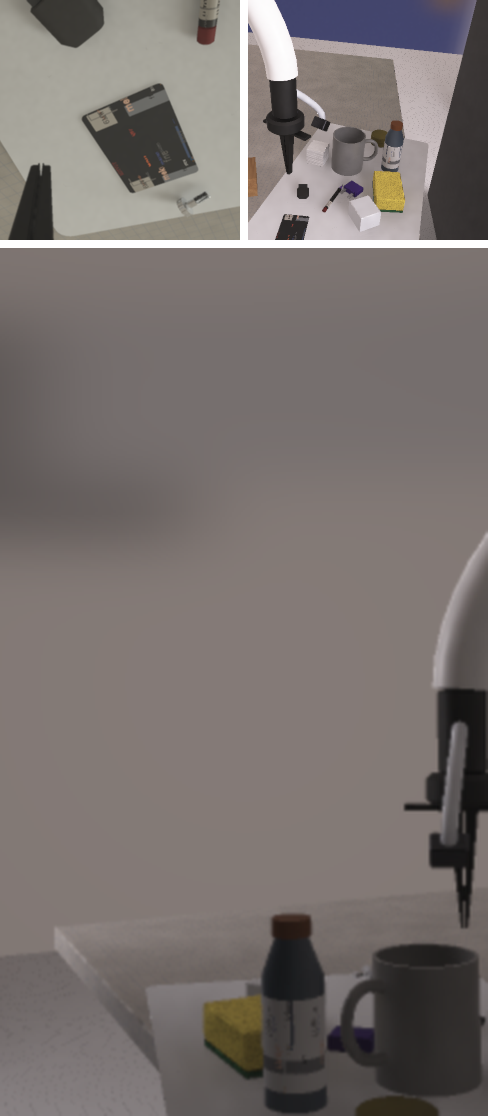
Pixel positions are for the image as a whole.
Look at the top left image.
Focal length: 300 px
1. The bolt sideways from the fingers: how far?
Taken left-right from the claw, the bolt is located 99 mm right.
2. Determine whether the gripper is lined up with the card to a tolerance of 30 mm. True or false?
False
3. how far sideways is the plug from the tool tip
The left-right offset of the plug with respect to the end effector is 9 mm right.
